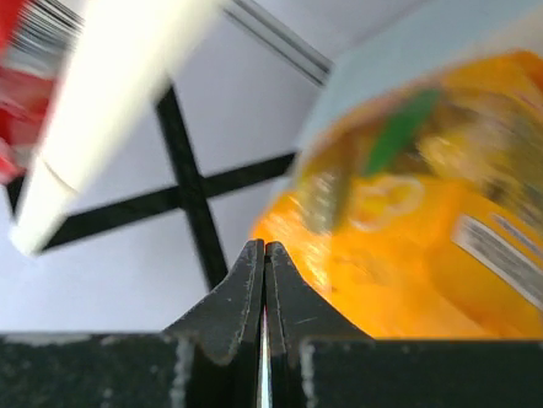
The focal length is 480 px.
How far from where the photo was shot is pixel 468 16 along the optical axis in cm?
44.2

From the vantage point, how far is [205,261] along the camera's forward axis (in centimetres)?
45.8

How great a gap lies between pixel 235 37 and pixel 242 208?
25.2 centimetres

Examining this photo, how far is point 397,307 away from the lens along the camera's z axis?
0.180 m

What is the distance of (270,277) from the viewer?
110 millimetres

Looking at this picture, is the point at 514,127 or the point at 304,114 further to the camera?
the point at 304,114

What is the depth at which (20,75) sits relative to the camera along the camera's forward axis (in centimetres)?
14.6

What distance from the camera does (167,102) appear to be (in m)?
0.471

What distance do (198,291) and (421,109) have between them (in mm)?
445

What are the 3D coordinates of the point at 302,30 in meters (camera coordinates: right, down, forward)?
(0.042, -0.242, 0.656)

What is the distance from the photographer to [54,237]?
391 mm

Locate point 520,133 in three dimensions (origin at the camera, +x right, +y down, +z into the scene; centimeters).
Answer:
(10.4, -3.0, 19.9)

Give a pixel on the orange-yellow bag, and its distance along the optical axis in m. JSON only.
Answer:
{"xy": [447, 234], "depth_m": 0.175}

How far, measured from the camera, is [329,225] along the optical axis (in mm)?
221

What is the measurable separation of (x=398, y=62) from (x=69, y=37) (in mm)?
451

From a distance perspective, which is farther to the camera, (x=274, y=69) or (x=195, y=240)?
(x=274, y=69)

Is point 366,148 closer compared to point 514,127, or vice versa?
point 514,127

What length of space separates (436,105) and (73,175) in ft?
0.508
